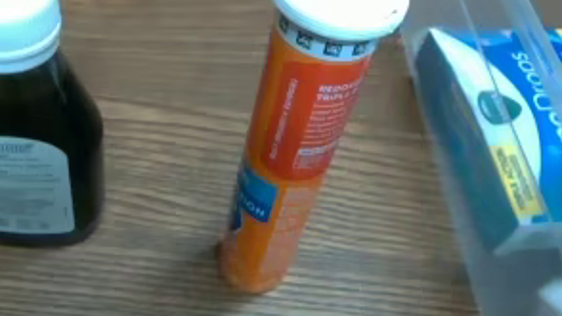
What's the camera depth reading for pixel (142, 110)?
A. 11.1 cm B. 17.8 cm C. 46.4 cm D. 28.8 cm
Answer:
D.
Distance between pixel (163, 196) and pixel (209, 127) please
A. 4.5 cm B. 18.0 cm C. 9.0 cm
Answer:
A.
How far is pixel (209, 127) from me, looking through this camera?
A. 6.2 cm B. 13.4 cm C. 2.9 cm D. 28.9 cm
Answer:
D.
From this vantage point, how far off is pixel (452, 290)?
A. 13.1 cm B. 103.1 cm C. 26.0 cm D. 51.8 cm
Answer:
C.
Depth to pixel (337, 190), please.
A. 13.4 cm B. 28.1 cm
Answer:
B.
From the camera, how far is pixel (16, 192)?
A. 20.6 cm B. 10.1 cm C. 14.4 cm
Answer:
A.
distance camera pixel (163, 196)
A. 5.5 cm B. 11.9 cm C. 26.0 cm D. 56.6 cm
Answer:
C.
